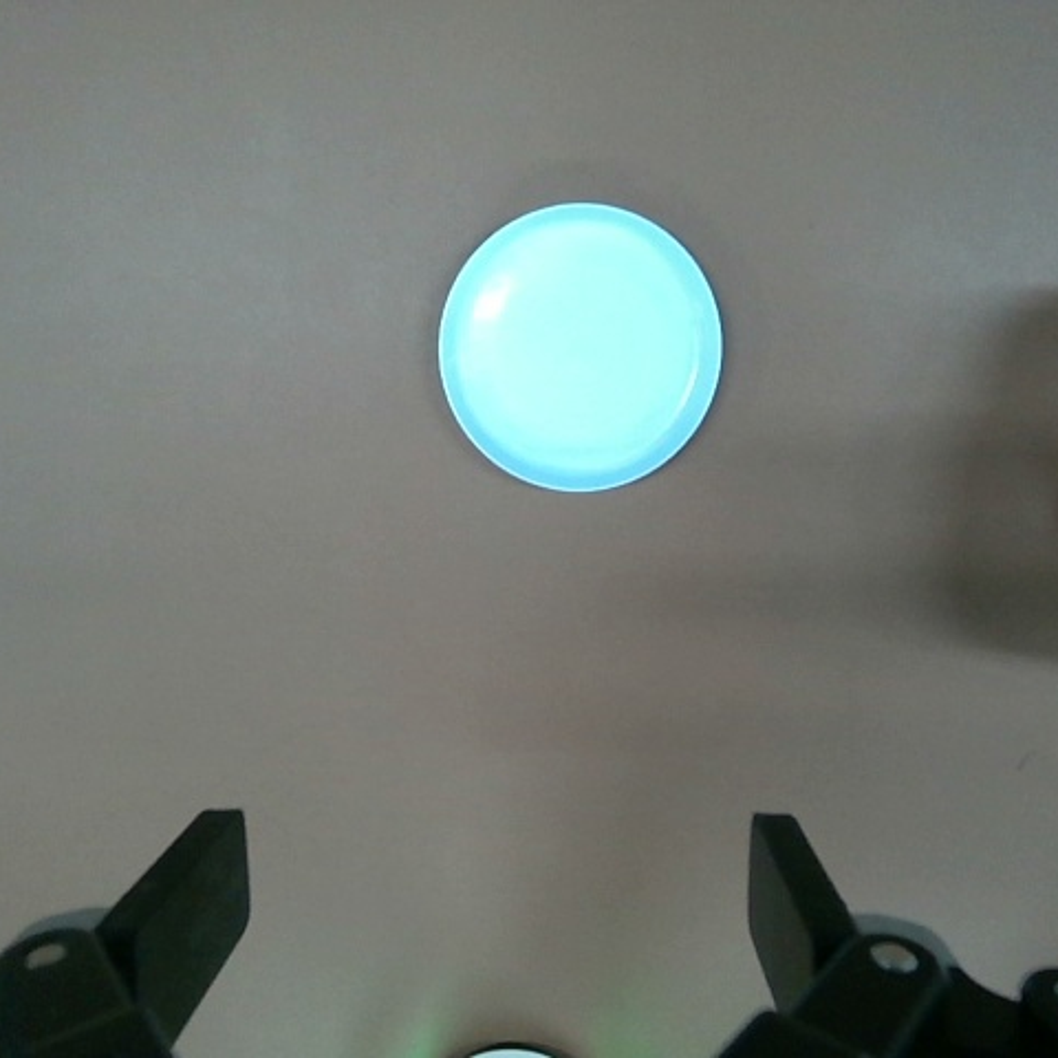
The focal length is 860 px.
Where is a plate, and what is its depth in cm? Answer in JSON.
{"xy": [580, 320], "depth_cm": 56.4}
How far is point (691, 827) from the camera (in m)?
0.652
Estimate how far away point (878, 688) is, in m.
0.623
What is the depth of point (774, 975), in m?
0.133
